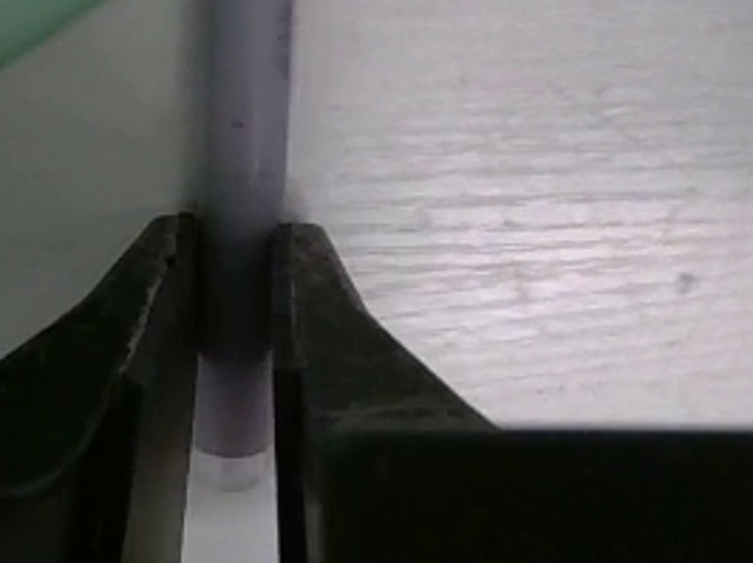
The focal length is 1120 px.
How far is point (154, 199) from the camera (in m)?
0.150
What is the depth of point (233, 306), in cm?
14.7
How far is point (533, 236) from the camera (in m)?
0.156
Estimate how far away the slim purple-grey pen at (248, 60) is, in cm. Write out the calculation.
Physical size: about 1.0 cm
Endpoints: (210, 59), (289, 62)
Size in pixels = sqrt((289 - 210)^2 + (62 - 59)^2) = 79 px
Depth = focal length * physical size / size in pixels = 1120 * 1.0 / 79 = 14.2 cm
